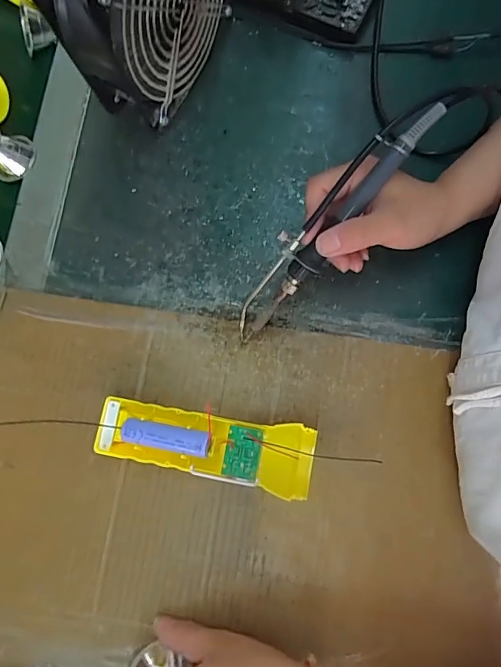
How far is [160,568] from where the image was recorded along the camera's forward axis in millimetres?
334

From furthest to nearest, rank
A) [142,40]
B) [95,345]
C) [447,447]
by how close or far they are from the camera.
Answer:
[95,345], [447,447], [142,40]

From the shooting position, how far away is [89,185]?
1.234 feet

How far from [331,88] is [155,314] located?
0.254 meters

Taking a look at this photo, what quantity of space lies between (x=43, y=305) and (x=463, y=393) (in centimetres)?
32.5

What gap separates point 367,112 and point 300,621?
0.413 m

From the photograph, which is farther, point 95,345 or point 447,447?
point 95,345

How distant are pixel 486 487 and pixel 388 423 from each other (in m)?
0.082

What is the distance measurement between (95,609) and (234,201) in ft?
1.092

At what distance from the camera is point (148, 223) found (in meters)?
0.372

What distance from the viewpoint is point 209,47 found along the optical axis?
36.4 cm

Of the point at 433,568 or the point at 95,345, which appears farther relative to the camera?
the point at 95,345

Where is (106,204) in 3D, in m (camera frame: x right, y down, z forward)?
(-0.123, -0.112, 0.376)

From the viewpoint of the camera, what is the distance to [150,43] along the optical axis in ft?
0.984

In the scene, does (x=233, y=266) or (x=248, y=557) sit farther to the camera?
(x=233, y=266)

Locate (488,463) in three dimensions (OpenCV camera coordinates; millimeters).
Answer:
(149, 80, 262)

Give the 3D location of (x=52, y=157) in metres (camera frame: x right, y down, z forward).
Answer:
(-0.171, -0.155, 0.380)

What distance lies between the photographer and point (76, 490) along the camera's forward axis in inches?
13.65

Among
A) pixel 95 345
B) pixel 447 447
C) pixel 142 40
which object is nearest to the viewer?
pixel 142 40

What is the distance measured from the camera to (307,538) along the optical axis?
32.7cm

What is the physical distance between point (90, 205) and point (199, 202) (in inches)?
3.70

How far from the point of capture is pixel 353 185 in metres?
0.290

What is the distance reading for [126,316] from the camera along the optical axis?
1.173ft
